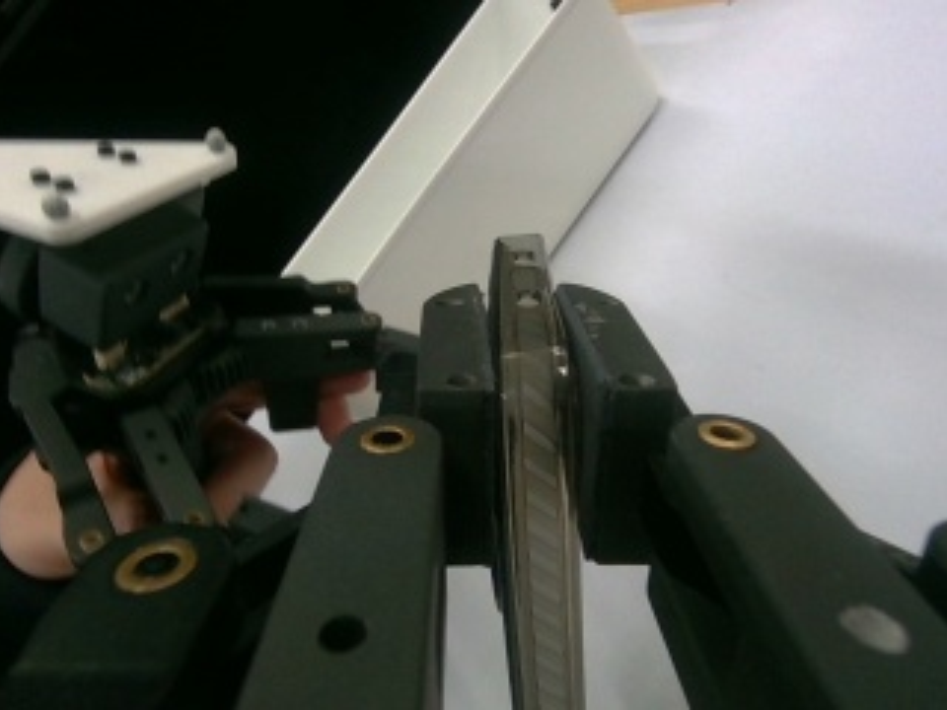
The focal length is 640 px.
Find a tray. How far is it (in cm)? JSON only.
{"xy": [498, 164], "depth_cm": 33.6}
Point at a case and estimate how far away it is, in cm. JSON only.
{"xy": [534, 590], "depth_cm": 8.9}
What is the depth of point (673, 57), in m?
0.410
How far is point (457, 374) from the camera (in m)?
0.084
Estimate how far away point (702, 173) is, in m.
0.336
